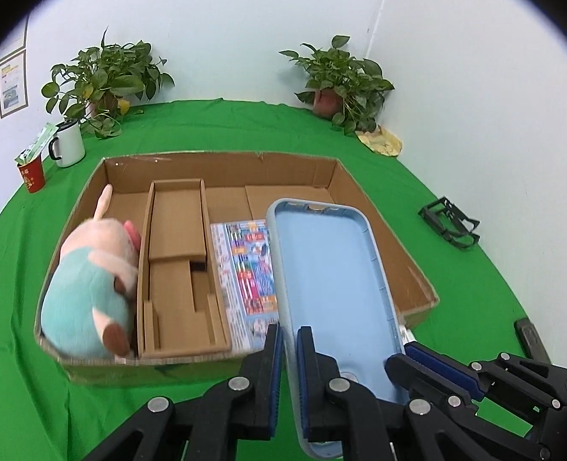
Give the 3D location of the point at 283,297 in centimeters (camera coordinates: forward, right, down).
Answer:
(12.9, 0.0, 3.4)

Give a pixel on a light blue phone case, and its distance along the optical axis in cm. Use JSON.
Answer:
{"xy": [330, 291], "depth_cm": 14.9}

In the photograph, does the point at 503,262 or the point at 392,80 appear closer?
the point at 503,262

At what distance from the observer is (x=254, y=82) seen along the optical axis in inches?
41.20

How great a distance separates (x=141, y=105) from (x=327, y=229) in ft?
3.751

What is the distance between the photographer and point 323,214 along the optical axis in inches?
6.93

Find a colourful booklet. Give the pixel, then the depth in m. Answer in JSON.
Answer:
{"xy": [245, 266], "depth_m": 0.302}

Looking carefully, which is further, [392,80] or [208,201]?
[392,80]

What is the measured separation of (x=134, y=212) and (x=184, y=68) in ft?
2.878

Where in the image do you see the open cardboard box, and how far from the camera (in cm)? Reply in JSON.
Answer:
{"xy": [388, 252], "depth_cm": 36.2}

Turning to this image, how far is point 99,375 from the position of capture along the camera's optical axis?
164 mm

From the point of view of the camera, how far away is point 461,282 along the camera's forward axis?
426 mm

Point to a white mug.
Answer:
(69,143)

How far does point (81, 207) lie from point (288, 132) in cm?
67.8

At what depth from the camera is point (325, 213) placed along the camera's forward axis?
17.6cm

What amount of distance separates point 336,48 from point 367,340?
122.8 centimetres

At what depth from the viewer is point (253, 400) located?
6.9 cm

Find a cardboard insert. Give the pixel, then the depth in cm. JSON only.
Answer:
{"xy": [179, 275], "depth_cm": 27.6}

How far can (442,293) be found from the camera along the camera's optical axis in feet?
1.279

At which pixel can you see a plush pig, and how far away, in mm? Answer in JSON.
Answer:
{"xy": [88, 283], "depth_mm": 173}

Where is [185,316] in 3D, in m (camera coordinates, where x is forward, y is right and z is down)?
(0.241, -0.100, 0.084)

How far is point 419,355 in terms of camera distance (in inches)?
4.92

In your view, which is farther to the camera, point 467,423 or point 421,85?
point 421,85
